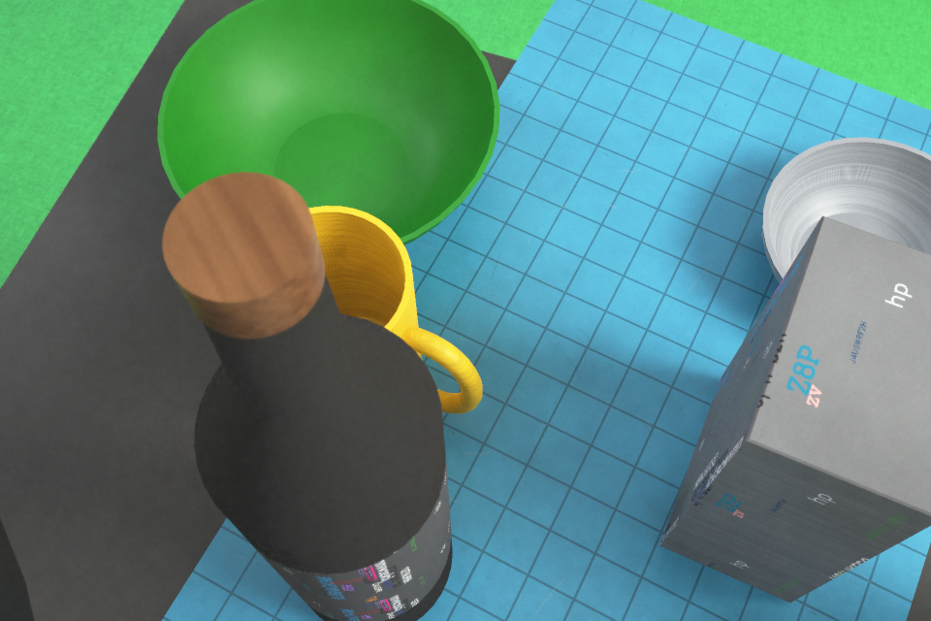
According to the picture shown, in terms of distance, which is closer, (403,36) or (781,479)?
(781,479)

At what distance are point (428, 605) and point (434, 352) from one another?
0.12 m

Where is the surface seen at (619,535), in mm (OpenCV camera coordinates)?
(74, 108, 467)

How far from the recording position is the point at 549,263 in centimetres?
53.2

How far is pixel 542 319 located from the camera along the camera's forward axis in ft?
1.70

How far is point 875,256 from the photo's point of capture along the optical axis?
13.72 inches

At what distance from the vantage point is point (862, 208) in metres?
0.54

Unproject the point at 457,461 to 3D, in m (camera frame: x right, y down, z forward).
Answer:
(-0.004, 0.075, 0.483)

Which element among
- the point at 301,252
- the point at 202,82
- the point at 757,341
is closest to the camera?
the point at 301,252

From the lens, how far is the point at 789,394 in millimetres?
326

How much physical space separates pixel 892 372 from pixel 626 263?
21.6 cm

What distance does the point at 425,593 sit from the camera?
411mm

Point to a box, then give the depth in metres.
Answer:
(818,422), 0.321 metres

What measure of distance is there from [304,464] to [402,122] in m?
0.35

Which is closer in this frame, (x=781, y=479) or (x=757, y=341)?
(x=781, y=479)

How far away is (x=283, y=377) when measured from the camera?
0.22 metres

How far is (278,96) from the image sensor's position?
566 mm

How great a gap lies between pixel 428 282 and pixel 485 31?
41.61 inches
